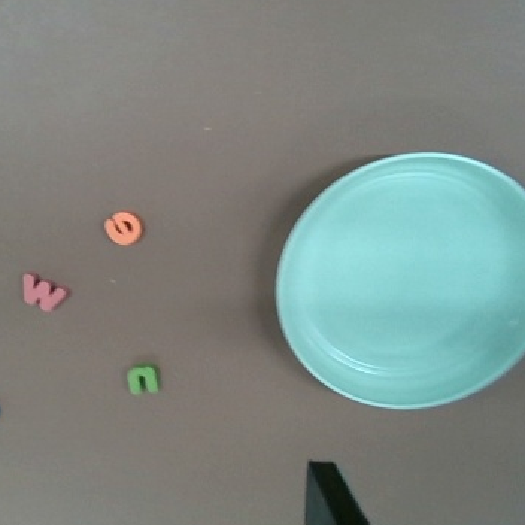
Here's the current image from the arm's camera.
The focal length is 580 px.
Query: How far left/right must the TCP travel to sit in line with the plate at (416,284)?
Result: Right by 0.19 m
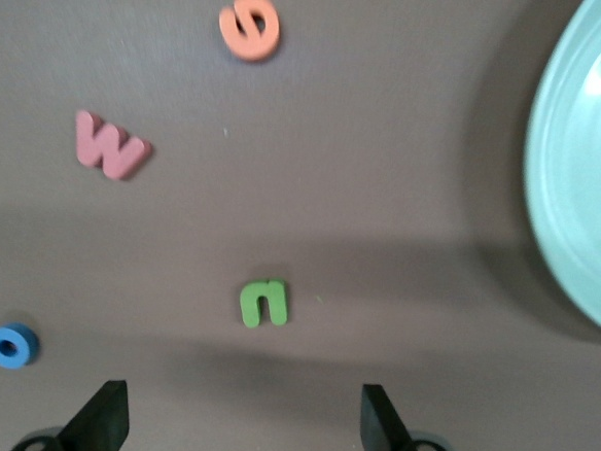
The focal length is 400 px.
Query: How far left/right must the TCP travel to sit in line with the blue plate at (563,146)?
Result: Right by 0.14 m
